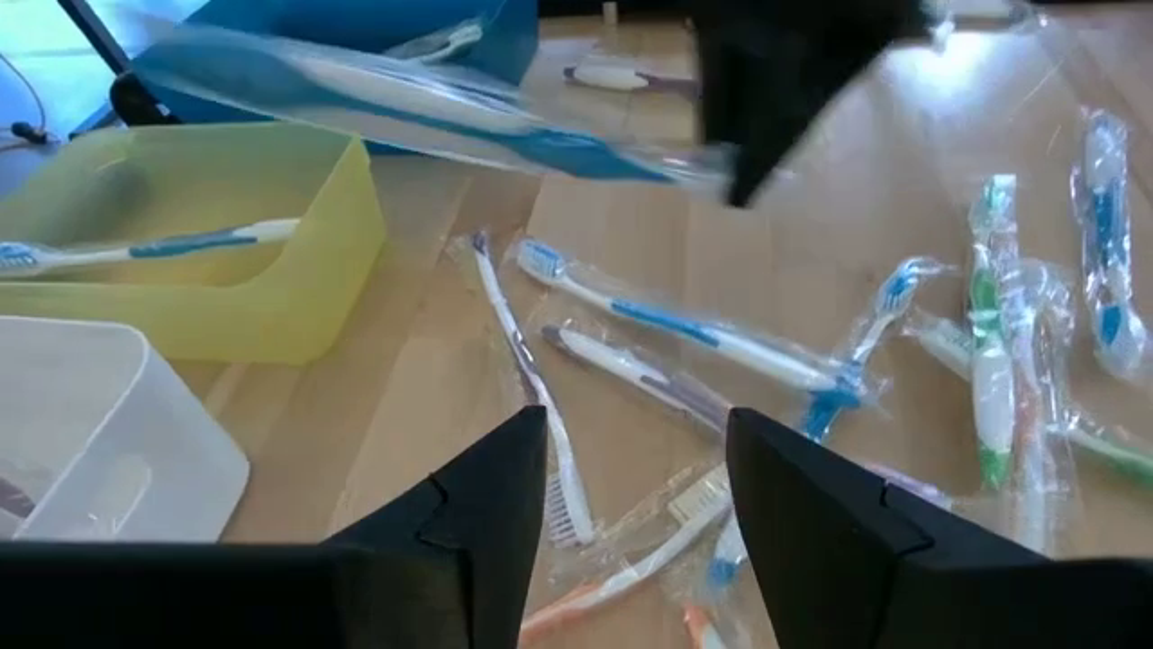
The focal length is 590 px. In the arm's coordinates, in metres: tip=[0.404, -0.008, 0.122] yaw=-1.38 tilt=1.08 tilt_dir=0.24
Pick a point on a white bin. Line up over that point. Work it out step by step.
White bin: at (121, 462)
Going straight down, the gripper lands at: (646, 623)
Offset right in the image ≈ -0.170 m
Offset up in the image ≈ 0.036 m
Image right, in the arm's axes = (cos(yaw), sin(yaw)) = (cos(-1.38), sin(-1.38)) = (0.190, -0.982)
Image up, in the arm's axes = (-sin(yaw), cos(yaw)) = (0.982, 0.190)
Move = offset right × image right + offset up × image up = -0.170 × (0.190, -0.982) + 0.036 × (0.982, 0.190) = (0.003, 0.174) m
New position = tip + move = (0.404, -0.008) + (0.003, 0.174) = (0.407, 0.166) m
Length of the move = √(0.003² + 0.174²) = 0.174 m
Lined up before the move (within 0.02 m)? 0.174 ≥ 0.02, so no
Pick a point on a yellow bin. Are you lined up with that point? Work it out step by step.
Yellow bin: at (249, 305)
Going straight down, the gripper lands at: (646, 623)
Offset right in the image ≈ -0.166 m
Offset up in the image ≈ 0.121 m
Image right, in the arm's axes = (cos(yaw), sin(yaw)) = (cos(-1.38), sin(-1.38)) = (0.190, -0.982)
Image up, in the arm's axes = (-sin(yaw), cos(yaw)) = (0.982, 0.190)
Move = offset right × image right + offset up × image up = -0.166 × (0.190, -0.982) + 0.121 × (0.982, 0.190) = (0.087, 0.186) m
New position = tip + move = (0.404, -0.008) + (0.087, 0.186) = (0.491, 0.178) m
Length of the move = √(0.087² + 0.186²) = 0.205 m
Lined up (within 0.02 m)? 0.205 ≥ 0.02, so no
